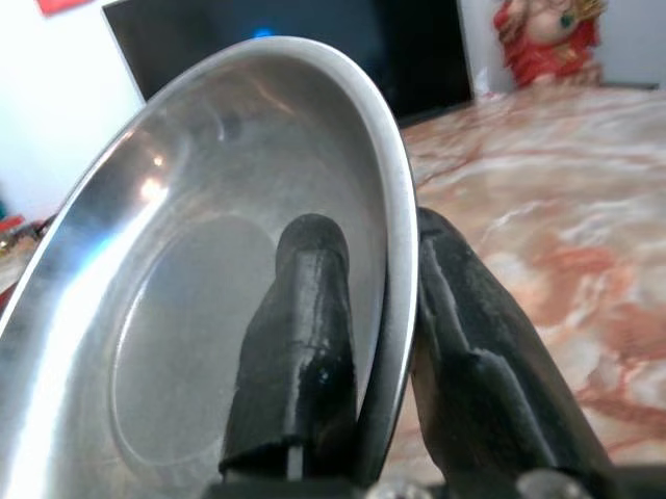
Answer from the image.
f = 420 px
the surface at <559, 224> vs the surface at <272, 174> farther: The surface at <559, 224>.
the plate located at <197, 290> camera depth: 6.5 inches.
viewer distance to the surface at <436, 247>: 3.0 inches.
